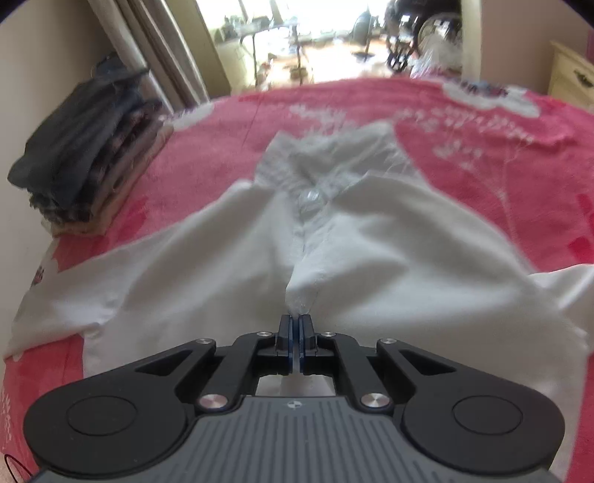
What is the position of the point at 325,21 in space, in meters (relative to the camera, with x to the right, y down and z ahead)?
(0.280, -2.193, 1.913)

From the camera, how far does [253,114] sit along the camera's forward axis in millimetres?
408

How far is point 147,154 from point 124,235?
6.13 inches

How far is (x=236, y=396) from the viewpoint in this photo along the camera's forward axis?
0.061m

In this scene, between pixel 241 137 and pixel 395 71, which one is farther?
pixel 395 71

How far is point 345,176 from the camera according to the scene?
272mm

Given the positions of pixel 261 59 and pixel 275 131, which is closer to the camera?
pixel 275 131

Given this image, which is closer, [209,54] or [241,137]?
[241,137]

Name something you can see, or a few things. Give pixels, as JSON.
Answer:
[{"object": "white button-front cotton shirt", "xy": [390, 260]}]

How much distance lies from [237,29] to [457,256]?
1.859 meters

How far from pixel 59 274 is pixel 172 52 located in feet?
4.245

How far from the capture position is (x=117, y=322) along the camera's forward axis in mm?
234

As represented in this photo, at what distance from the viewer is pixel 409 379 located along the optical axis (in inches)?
2.52

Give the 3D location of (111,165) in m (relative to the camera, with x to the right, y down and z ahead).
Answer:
(-0.265, -0.129, 0.320)

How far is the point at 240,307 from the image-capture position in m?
0.212

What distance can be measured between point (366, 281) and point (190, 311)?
0.148m

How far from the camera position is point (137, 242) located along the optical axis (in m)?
0.299

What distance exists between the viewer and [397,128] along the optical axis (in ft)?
1.017
